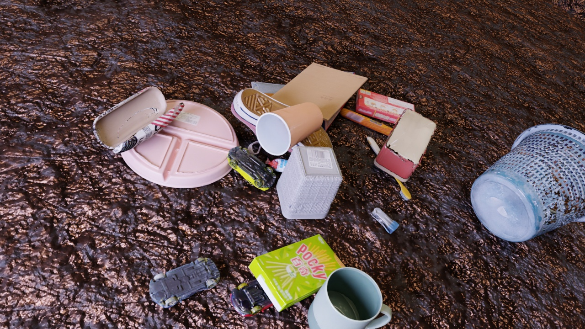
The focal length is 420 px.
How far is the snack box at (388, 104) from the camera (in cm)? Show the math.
Edges: (357, 93), (414, 110)
Real size ≈ 15.3 cm
Size in pixels = sqrt((414 - 357)^2 + (110 - 93)^2) = 59 px
Distance = focal length * real size / size in pixels = 420 * 15.3 / 59 = 108.9 cm
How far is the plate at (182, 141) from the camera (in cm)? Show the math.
Edges: (121, 153), (228, 153)
Real size ≈ 20.8 cm
Size in pixels = 228 - 121 = 107 px
Distance = focal length * real size / size in pixels = 420 * 20.8 / 107 = 81.6 cm
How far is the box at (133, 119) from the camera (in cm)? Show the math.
Edges: (106, 147), (182, 102)
Real size ≈ 15.9 cm
Size in pixels = sqrt((182 - 106)^2 + (147 - 102)^2) = 88 px
Distance = focal length * real size / size in pixels = 420 * 15.9 / 88 = 75.9 cm
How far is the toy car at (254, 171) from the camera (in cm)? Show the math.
Edges: (229, 151), (273, 184)
Real size ≈ 10.6 cm
Size in pixels = sqrt((273 - 229)^2 + (184 - 151)^2) = 55 px
Distance = focal length * real size / size in pixels = 420 * 10.6 / 55 = 80.9 cm
